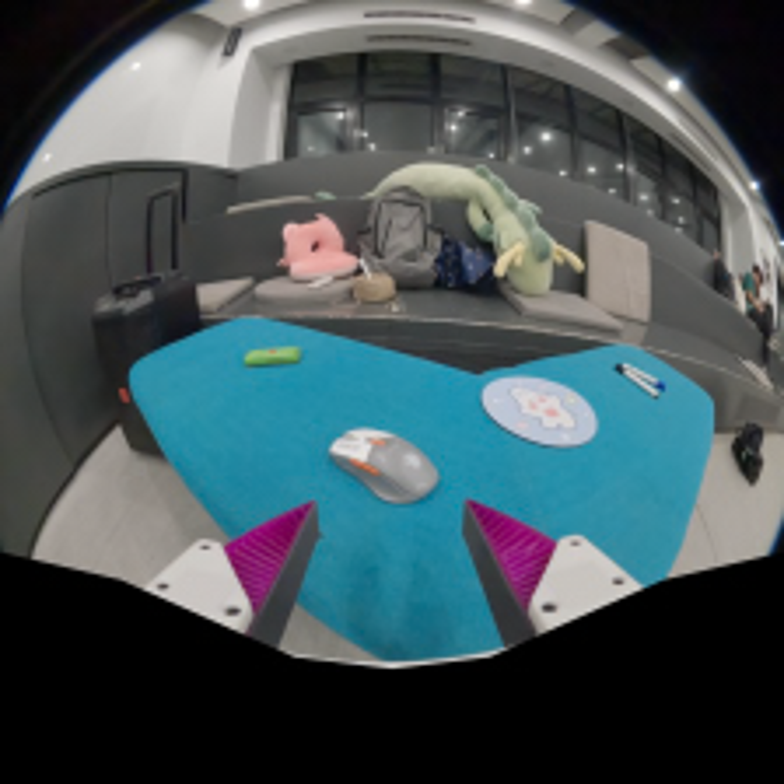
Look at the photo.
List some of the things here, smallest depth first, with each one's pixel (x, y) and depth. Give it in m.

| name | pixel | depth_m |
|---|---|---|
| gray computer mouse | [397, 470] | 0.302 |
| round mouse pad | [540, 411] | 0.442 |
| green marker | [285, 355] | 0.567 |
| beige cushion | [211, 299] | 1.002 |
| brown pouch | [376, 288] | 1.003 |
| beige cushion | [554, 306] | 1.005 |
| beige cushion | [281, 288] | 1.064 |
| green dragon plush toy | [495, 215] | 1.068 |
| gray backpack | [397, 239] | 1.120 |
| beige cushion | [617, 278] | 1.139 |
| dark blue bag | [463, 267] | 1.145 |
| pink plush pillow | [316, 250] | 1.238 |

